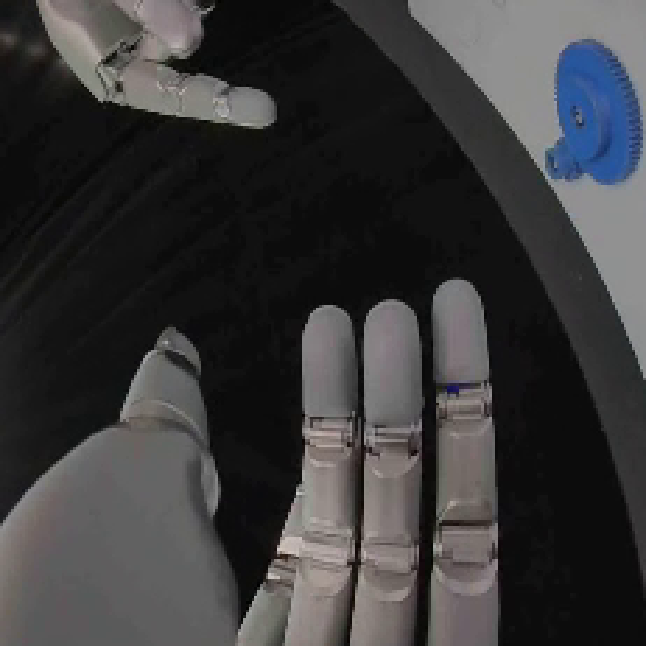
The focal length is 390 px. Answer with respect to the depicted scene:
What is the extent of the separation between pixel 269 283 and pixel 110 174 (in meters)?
0.765

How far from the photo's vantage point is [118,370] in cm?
77.9

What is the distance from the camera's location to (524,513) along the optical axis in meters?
0.473

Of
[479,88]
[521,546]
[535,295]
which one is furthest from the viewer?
[535,295]

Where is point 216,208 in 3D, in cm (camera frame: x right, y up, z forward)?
(-23.5, 22.2, 86.8)

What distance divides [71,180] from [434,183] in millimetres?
1214

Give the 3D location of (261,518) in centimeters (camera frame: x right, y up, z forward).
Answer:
(-9.3, -25.0, 57.0)

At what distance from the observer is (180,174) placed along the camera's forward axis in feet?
3.173

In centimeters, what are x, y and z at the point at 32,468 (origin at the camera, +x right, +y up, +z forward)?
(-76.3, -27.6, 76.3)

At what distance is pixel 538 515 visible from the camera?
0.466m

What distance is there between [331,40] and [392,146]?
419 millimetres

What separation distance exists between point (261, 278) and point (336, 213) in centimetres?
17.9

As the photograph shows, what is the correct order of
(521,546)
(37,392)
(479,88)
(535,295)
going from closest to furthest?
1. (479,88)
2. (521,546)
3. (535,295)
4. (37,392)

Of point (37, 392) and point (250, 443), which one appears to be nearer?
point (250, 443)

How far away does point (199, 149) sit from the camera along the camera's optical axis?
0.984 metres

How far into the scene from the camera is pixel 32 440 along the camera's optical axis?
800mm

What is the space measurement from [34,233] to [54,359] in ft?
1.987

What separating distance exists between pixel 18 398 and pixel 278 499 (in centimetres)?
90.4

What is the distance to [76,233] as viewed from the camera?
105.9 cm

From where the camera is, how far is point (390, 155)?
30.71 inches

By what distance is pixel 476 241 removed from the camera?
657 mm

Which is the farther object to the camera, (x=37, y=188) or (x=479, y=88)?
(x=37, y=188)

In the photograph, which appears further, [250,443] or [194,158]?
[194,158]
